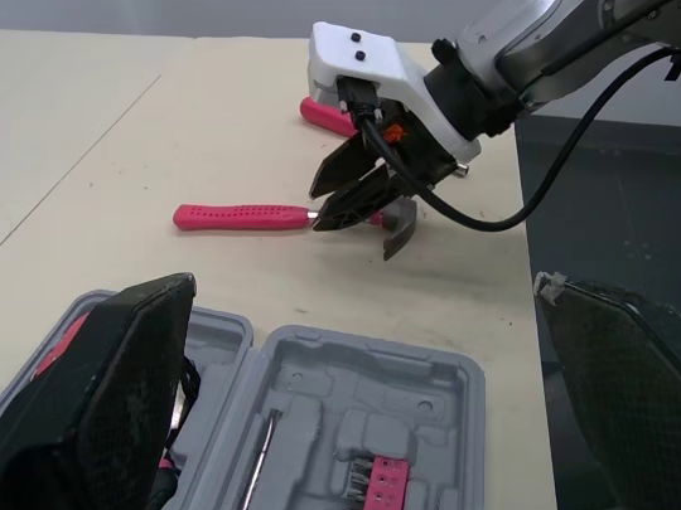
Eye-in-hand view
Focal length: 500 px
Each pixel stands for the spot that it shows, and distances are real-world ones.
The segment joining pixel x=386, y=283 and pixel x=510, y=96 has a length of 14cm.
Given pixel x=386, y=283 and pixel x=669, y=339, the farther one from the lens is pixel x=386, y=283.
Of the two, pixel x=178, y=311 and pixel x=332, y=241, the one nearest the camera is pixel x=178, y=311.
The photo places pixel x=612, y=331 at a depth of 8cm.
